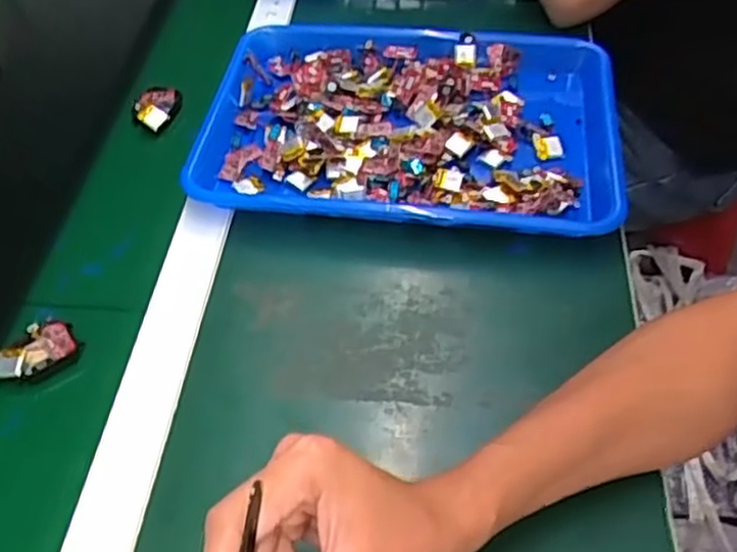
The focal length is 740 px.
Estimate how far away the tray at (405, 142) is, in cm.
62.4
